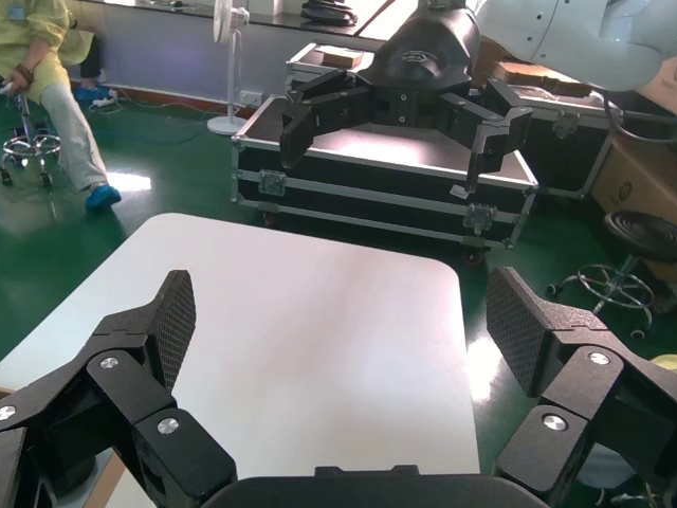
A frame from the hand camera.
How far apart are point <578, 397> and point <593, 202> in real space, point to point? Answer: About 3.05 metres.
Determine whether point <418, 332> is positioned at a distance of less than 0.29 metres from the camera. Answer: No.
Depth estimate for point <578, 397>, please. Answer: About 0.09 metres.
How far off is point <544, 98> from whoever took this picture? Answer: About 2.45 metres.
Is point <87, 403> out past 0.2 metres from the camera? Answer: No.
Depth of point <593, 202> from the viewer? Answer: About 2.77 metres.
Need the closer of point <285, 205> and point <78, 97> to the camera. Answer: Point <285, 205>.
